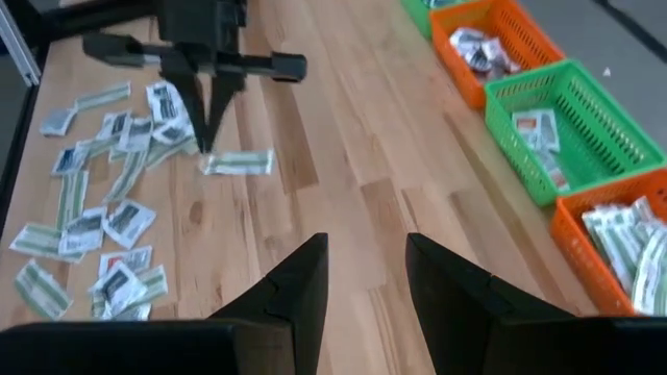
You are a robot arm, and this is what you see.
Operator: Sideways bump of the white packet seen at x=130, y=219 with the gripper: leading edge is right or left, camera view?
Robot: left
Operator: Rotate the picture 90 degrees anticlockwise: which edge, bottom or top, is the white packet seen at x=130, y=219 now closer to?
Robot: bottom
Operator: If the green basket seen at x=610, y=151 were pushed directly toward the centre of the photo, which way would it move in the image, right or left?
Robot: left
